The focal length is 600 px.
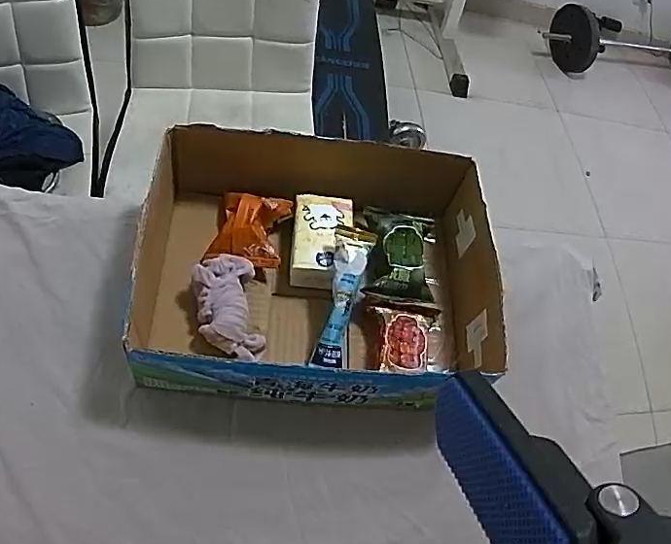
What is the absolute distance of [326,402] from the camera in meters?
0.562

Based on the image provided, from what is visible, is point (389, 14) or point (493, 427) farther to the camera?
point (389, 14)

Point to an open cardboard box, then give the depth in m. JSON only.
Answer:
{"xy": [479, 284], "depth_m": 0.596}

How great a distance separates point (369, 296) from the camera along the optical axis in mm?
610

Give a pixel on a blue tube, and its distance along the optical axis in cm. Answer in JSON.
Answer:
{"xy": [338, 308], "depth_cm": 57.8}

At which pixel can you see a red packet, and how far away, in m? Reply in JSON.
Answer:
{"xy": [406, 337], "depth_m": 0.594}

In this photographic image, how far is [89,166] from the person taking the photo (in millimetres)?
1072

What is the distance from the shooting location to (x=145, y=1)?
3.436 ft

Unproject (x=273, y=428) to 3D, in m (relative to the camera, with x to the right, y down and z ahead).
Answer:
(-0.054, 0.150, 0.555)

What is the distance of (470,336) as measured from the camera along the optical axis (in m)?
0.602

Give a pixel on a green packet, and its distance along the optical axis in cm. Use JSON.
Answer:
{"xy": [402, 255], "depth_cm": 61.8}

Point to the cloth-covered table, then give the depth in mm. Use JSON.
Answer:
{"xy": [105, 517], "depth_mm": 473}

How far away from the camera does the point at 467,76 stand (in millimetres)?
2119

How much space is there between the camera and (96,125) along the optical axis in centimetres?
114.8

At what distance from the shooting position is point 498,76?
7.090 ft

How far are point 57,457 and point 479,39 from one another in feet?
7.469

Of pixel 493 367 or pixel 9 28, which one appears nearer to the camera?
pixel 493 367

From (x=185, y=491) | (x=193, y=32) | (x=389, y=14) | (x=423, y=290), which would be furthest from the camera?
(x=389, y=14)

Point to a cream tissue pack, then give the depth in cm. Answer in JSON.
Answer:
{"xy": [319, 240], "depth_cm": 62.0}

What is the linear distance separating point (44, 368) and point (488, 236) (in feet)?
1.510

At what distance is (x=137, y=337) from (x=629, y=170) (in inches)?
79.90

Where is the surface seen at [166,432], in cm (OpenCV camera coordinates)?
(-15.1, 15.3, 52.9)

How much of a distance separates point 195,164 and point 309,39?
2.133ft
